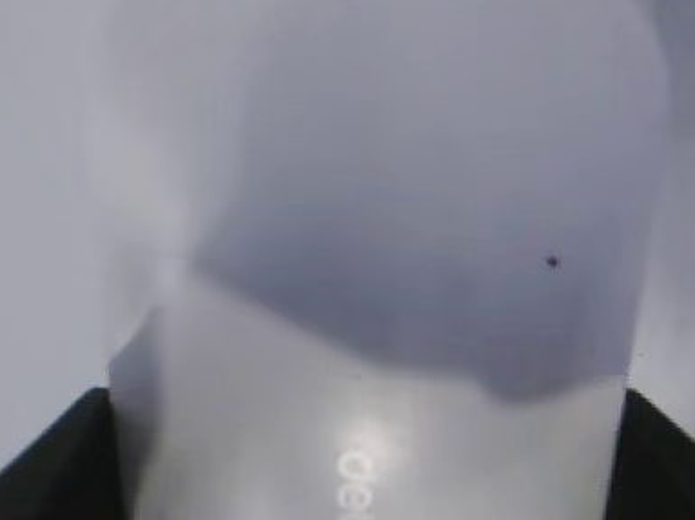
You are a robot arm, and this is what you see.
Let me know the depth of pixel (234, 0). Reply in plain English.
Pixel (234, 0) appears at a camera distance of 9.8 centimetres.
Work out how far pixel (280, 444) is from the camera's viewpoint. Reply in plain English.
Pixel (280, 444) has a depth from the camera of 11.2 centimetres.
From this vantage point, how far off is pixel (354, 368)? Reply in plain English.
In camera coordinates, pixel (354, 368) has a depth of 10.8 centimetres.
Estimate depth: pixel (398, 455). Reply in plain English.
Pixel (398, 455) appears at a camera distance of 11.2 centimetres.
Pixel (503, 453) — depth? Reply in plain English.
The distance between the lens and pixel (503, 453) is 11.1 centimetres.
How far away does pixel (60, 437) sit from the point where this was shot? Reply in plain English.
From the viewpoint of this photo, pixel (60, 437) is 10.2 centimetres away.
